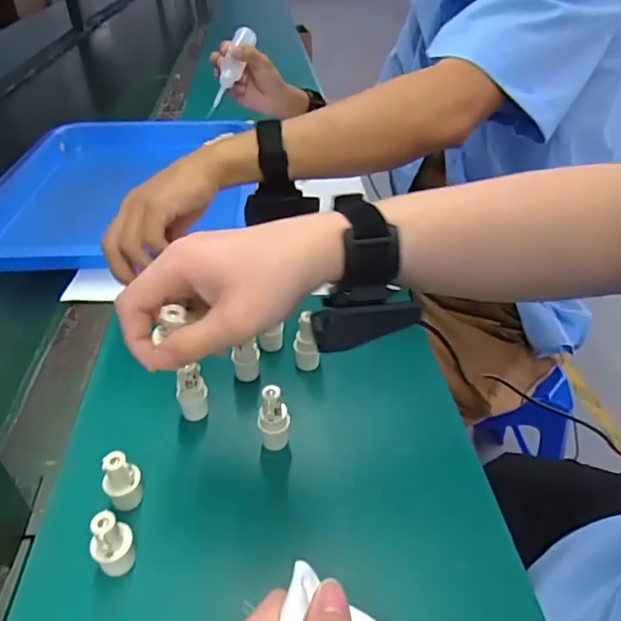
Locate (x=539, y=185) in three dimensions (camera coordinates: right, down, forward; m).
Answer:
(0.144, -0.079, 0.329)

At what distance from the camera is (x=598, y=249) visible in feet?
1.093

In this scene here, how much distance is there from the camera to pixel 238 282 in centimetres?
28.1

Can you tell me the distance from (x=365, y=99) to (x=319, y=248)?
0.207 metres

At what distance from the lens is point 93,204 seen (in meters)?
0.865

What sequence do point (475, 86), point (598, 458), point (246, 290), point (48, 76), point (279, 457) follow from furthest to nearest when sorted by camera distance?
point (48, 76) > point (598, 458) > point (475, 86) > point (279, 457) > point (246, 290)

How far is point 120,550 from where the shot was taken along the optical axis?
30.2cm

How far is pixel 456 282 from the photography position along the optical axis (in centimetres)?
33.4

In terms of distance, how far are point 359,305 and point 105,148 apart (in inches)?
28.30

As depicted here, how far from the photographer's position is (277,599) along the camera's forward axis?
0.239 m

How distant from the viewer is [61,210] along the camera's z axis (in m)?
0.820

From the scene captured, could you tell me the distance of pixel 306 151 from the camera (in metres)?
0.445

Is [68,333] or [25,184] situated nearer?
[68,333]

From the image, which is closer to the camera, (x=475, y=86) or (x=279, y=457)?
(x=279, y=457)

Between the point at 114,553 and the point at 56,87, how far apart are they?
1.670 m

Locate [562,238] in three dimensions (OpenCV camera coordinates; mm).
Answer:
(159, -46, 330)

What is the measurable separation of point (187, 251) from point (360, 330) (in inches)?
4.63

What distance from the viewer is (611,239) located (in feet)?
1.081

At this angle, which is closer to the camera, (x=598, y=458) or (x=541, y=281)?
(x=541, y=281)

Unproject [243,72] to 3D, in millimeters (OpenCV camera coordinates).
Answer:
(-96, -341, 733)

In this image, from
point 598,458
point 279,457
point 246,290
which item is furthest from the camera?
point 598,458

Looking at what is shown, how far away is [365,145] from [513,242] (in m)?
0.177

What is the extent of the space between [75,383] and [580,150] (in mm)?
624
